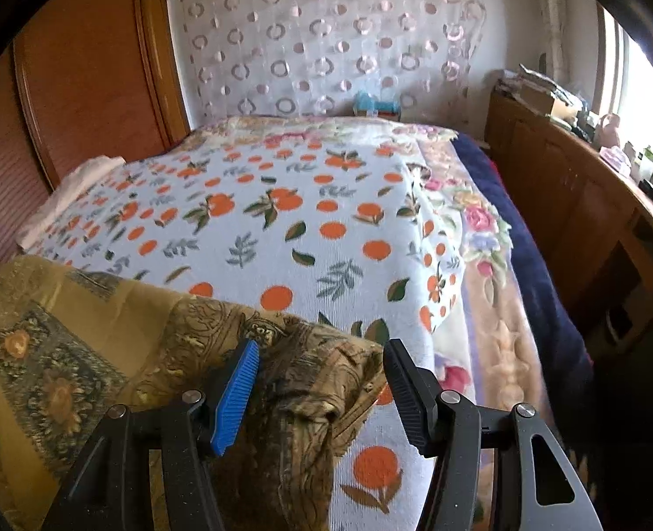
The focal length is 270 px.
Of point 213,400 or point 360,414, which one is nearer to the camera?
point 213,400

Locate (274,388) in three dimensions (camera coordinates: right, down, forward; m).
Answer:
(-0.021, 0.051, 0.104)

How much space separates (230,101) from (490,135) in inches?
76.16

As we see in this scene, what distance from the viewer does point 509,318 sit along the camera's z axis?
1.514 feet

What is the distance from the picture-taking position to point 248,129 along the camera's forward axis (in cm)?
120.4

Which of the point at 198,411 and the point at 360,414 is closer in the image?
the point at 198,411

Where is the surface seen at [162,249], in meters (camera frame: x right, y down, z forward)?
(-0.151, -0.016, 0.220)

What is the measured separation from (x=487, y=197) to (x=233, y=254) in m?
0.830

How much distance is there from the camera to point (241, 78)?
1621mm

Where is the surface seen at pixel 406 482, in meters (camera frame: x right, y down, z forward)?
(0.039, 0.101, 0.095)

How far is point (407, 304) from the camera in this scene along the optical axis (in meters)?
0.176

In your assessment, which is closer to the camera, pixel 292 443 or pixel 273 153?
pixel 292 443

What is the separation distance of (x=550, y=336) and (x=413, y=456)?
53.0cm

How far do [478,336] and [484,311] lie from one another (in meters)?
0.061

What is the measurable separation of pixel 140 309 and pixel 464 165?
3.531ft

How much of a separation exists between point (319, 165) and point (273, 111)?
1856 mm

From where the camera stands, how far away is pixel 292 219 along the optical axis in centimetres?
24.1

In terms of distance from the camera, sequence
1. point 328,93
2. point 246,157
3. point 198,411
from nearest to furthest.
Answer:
point 198,411
point 246,157
point 328,93

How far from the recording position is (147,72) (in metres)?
0.848

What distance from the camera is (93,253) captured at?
0.735ft

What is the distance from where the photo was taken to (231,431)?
0.237 feet

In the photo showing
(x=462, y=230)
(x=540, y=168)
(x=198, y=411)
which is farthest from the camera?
(x=540, y=168)

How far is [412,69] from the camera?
1.437 metres
